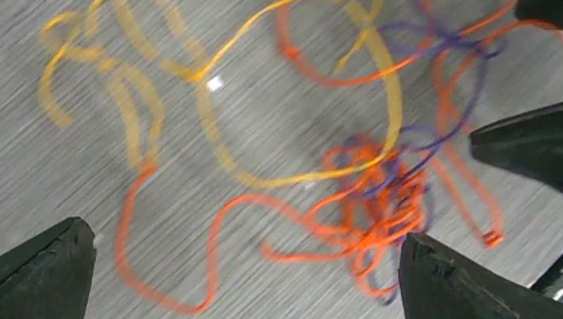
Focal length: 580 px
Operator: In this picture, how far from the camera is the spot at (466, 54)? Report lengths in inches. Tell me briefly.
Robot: The z-distance from the camera to the spot at (466, 54) is 11.3 in.
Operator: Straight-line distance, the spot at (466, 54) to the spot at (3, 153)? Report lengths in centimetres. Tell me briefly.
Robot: As the crow flies, the spot at (466, 54) to the spot at (3, 153) is 21.4 cm.
